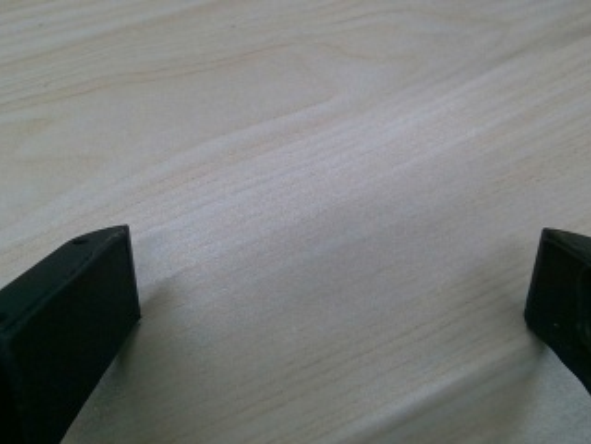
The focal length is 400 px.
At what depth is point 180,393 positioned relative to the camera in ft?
0.312

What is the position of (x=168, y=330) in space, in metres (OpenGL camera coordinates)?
(-0.032, -0.027, -0.101)

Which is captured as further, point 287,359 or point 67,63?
point 67,63

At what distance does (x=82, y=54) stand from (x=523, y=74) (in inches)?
5.99

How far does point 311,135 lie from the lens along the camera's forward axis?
125mm

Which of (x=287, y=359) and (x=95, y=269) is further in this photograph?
(x=287, y=359)

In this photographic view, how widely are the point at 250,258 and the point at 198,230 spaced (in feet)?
0.055

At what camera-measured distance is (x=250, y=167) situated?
12.0 cm

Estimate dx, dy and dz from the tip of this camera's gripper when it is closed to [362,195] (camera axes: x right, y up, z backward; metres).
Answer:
(0.010, 0.015, -0.003)

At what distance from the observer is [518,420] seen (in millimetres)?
93

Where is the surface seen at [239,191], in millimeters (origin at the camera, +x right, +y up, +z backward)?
(-16, 9, -116)

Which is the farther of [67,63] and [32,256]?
[67,63]

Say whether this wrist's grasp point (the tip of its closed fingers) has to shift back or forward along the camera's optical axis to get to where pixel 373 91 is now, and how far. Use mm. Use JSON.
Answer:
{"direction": "forward", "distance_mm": 19}

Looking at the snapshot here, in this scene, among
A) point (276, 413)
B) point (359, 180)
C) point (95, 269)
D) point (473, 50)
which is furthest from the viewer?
point (473, 50)

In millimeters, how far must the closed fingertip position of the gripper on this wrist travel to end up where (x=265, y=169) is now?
30

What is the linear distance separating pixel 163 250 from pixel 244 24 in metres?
0.089

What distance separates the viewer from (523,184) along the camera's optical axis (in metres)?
0.117

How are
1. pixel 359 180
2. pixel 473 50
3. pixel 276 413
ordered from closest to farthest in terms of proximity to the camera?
pixel 276 413
pixel 359 180
pixel 473 50

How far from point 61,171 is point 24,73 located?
4.5 centimetres

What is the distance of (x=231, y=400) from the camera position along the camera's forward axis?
3.72 inches

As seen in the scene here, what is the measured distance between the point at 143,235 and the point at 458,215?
3.49 inches

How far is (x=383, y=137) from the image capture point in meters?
0.124

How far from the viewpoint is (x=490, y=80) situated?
13.4 cm

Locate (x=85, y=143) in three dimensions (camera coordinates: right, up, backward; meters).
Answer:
(-0.065, 0.024, -0.123)

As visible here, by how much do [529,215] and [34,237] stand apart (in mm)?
139

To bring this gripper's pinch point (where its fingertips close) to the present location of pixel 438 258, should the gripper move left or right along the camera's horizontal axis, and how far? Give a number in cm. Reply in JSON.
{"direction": "right", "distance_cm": 2.9}

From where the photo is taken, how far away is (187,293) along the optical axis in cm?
10.5
